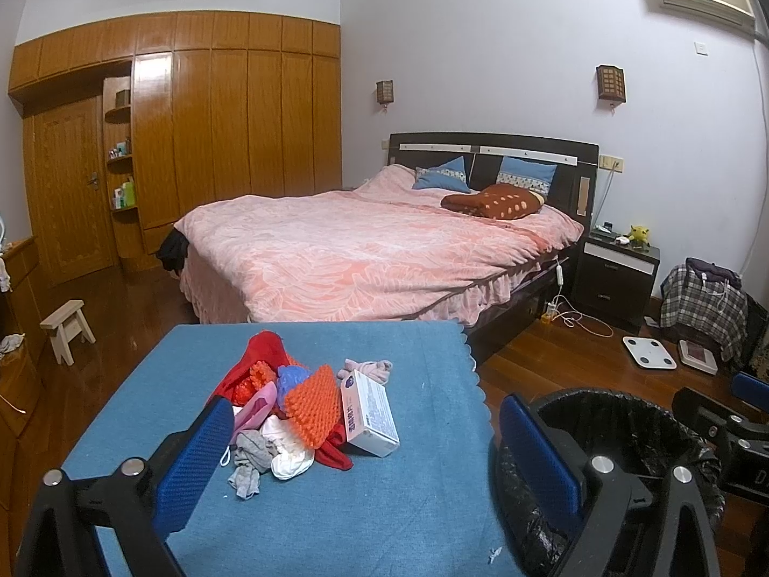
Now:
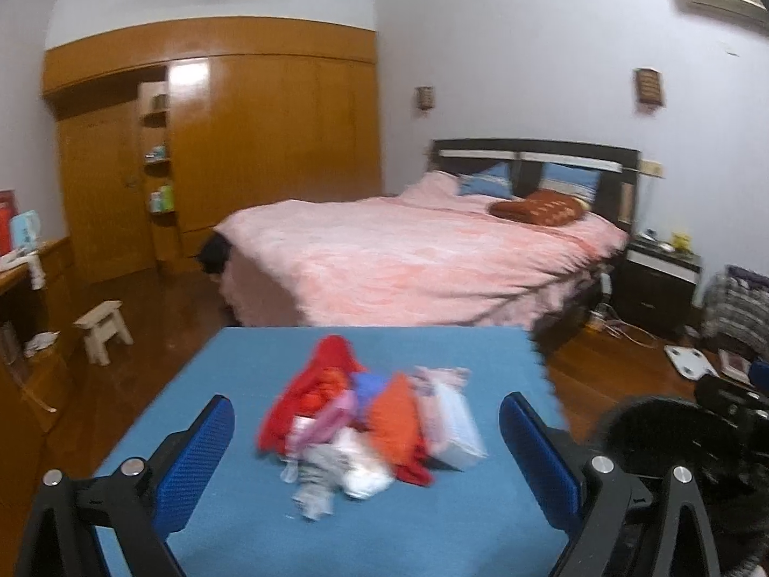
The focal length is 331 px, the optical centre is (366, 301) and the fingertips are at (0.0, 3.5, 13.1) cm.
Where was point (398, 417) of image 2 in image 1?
[318, 407]
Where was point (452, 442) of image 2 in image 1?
[367, 429]
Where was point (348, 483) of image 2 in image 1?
[274, 466]
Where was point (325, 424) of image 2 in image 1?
[251, 413]
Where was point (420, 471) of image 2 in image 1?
[339, 456]
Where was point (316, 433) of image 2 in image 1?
[244, 420]
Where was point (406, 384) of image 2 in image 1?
[328, 377]
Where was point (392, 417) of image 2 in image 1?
[312, 406]
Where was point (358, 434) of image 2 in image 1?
[280, 421]
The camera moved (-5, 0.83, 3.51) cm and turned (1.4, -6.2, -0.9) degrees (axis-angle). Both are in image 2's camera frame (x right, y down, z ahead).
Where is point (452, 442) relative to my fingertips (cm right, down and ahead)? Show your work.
Same point in image 1: (367, 429)
Lens distortion: too large to triangulate
Estimated depth ≈ 29.0 cm
Right of the camera ≈ 8.3 cm
Down from the camera ≈ 13.5 cm
Offset = (right, down, depth) - fingertips = (8.3, 13.5, 29.0) - (0.0, 3.5, 13.1) = (8.3, 10.0, 15.9) cm
If I closed now, would that point be between the fingertips? no
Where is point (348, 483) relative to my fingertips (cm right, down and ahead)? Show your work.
Same point in image 1: (274, 466)
Lens distortion: too large to triangulate
Estimated depth ≈ 28.3 cm
Right of the camera ≈ -1.7 cm
Down from the camera ≈ 17.5 cm
Offset = (right, down, depth) - fingertips = (-1.7, 17.5, 28.3) - (0.0, 3.5, 13.1) = (-1.7, 14.0, 15.2) cm
If I closed now, would that point be between the fingertips? no
